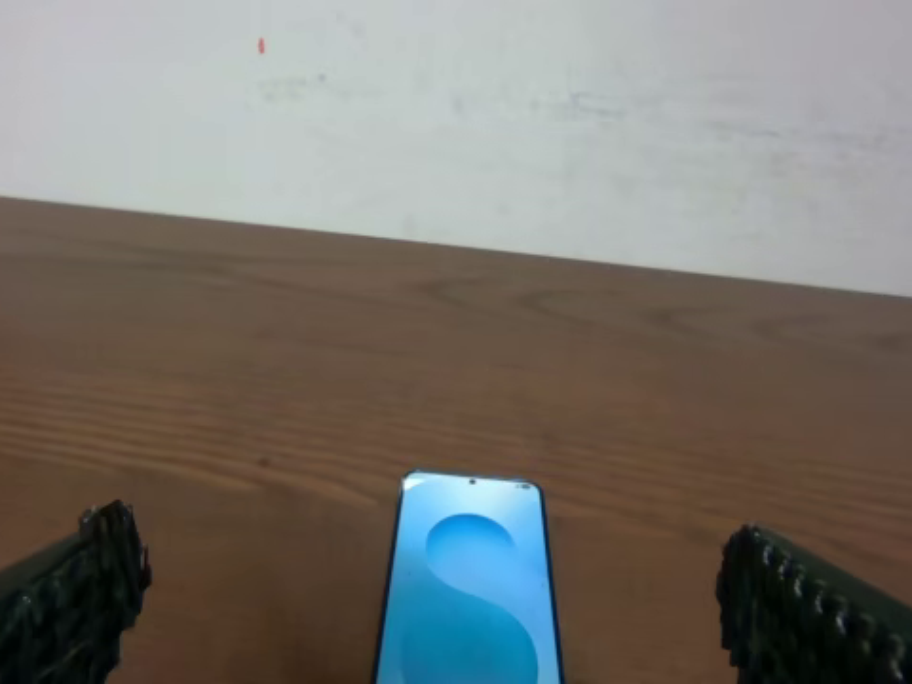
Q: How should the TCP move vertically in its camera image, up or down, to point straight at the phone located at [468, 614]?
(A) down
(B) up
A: (A)
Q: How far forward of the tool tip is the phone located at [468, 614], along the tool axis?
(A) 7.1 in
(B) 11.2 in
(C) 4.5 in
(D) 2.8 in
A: (C)
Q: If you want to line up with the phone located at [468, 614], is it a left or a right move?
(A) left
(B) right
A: (B)
